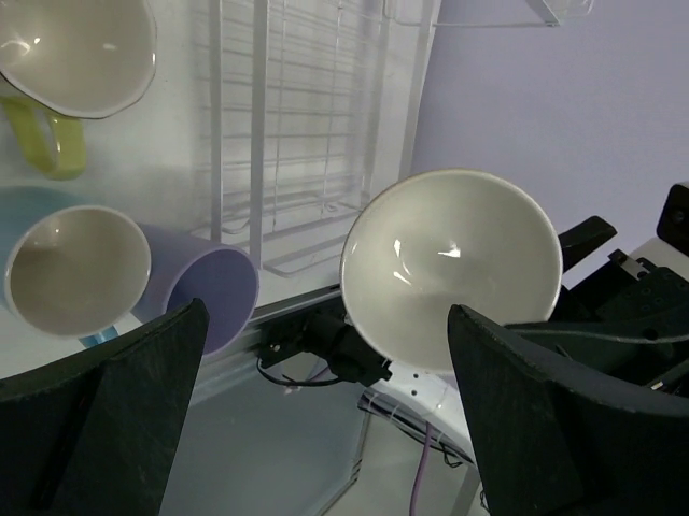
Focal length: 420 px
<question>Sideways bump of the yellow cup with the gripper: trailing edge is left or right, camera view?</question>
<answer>Right</answer>
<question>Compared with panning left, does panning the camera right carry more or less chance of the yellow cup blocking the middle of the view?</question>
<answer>Less</answer>
